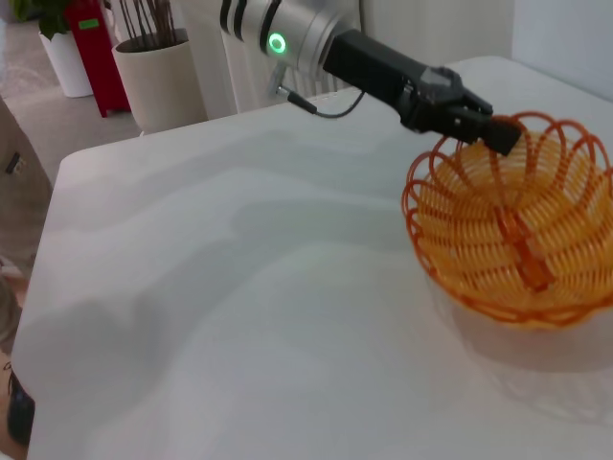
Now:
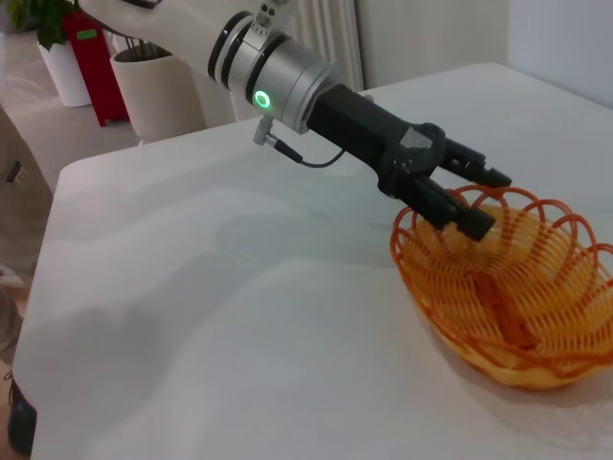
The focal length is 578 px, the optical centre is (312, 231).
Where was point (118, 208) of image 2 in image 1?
[118, 199]
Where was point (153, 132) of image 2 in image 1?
[155, 124]
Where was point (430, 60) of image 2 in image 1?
[434, 54]
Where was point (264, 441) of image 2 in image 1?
[264, 435]
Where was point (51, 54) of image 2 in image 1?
[52, 43]
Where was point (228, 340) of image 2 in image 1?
[228, 333]
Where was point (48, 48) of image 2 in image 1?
[49, 37]
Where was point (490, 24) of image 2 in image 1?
[495, 18]
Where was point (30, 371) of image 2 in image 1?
[29, 362]
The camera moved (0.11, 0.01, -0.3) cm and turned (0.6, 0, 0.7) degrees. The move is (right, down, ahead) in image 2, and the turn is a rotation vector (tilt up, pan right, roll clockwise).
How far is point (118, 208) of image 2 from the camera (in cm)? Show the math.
Same point in image 1: (118, 199)
Lens distortion: small
Corrected for the turn = (118, 199) rotated by (-0.6, 0, -0.7) degrees = (118, 207)
Disparity in y = 207 - 208 = -1 px, too small to triangulate
Depth ≈ 60.7 cm
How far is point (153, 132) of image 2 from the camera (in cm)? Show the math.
Same point in image 1: (155, 124)
Lens distortion: small
Corrected for the turn = (155, 124) rotated by (-0.6, 0, -0.7) degrees = (154, 132)
Disparity in x = 154 - 153 = 1 px, too small to triangulate
Depth ≈ 202.1 cm
